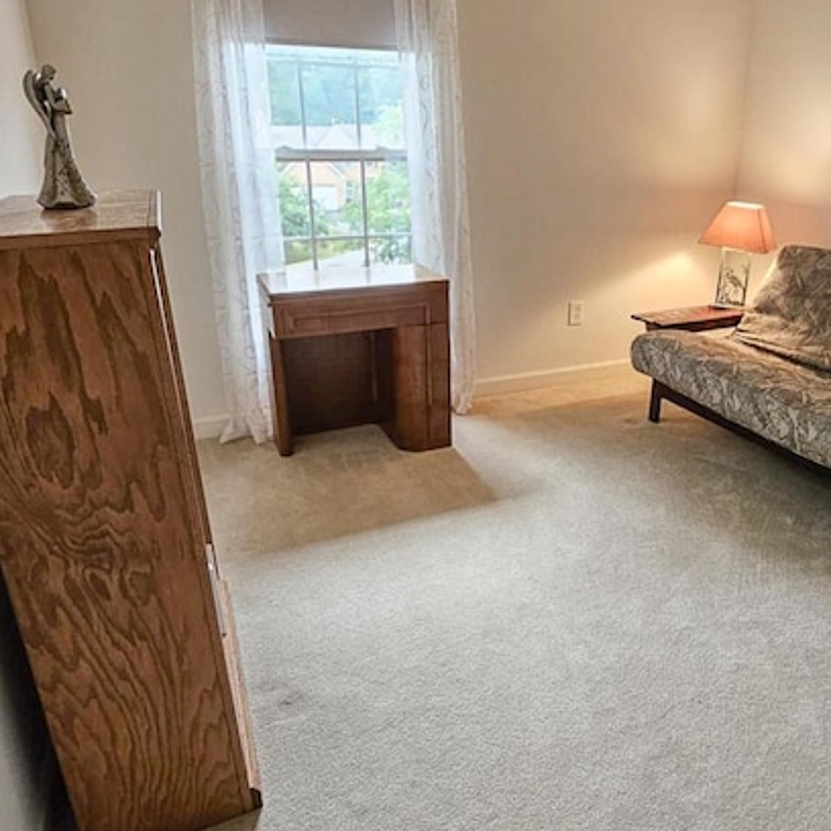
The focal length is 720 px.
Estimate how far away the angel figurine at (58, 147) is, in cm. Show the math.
Edges: (32, 69), (69, 211)
Actual size ≈ 28.8 cm
Size in pixels = √((69 − 32)² + (211 − 69)²) = 147 px
Distance from the camera = focal length × actual size ÷ size in pixels = 720 × 28.8 ÷ 147 = 141.1 cm
